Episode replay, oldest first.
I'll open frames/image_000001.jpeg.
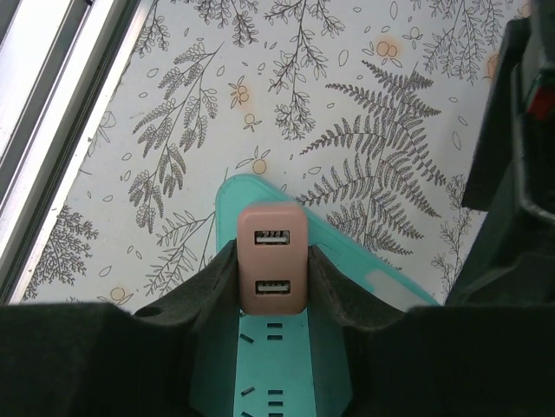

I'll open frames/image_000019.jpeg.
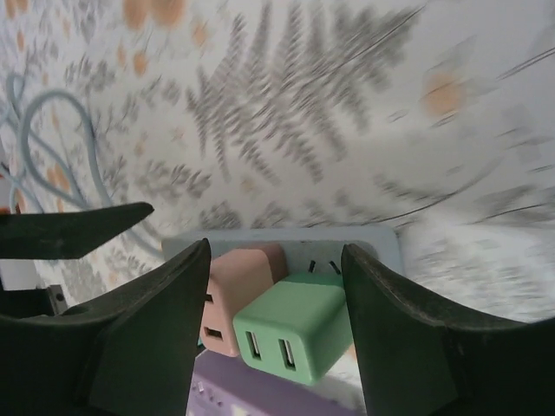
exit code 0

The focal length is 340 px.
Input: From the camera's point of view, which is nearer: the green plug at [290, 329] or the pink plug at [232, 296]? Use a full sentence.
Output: Between the green plug at [290, 329] and the pink plug at [232, 296], the lens is nearest to the green plug.
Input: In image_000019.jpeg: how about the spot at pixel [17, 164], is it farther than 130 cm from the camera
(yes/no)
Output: No
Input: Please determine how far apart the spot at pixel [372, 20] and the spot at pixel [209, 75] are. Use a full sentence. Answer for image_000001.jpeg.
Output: The estimated distance from the spot at pixel [209, 75] to the spot at pixel [372, 20] is 10.5 cm.
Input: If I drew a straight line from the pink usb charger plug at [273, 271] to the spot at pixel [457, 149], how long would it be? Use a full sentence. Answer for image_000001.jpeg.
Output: distance from the pink usb charger plug at [273, 271] to the spot at pixel [457, 149] is roughly 16.7 cm
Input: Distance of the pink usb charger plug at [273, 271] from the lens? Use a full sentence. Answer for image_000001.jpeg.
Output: From the lens, the pink usb charger plug at [273, 271] is about 12.6 cm away.
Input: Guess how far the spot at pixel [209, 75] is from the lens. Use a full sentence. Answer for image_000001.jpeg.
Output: The estimated depth of the spot at pixel [209, 75] from the camera is 19.2 cm.
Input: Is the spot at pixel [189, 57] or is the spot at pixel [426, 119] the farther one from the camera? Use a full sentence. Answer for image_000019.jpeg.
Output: Measured from the camera, the farther of the spot at pixel [189, 57] and the spot at pixel [426, 119] is the spot at pixel [189, 57].
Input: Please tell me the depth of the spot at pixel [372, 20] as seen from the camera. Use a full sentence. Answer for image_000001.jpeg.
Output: The depth of the spot at pixel [372, 20] is 20.8 cm.
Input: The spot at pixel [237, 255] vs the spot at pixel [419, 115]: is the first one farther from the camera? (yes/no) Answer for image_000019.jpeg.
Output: Yes
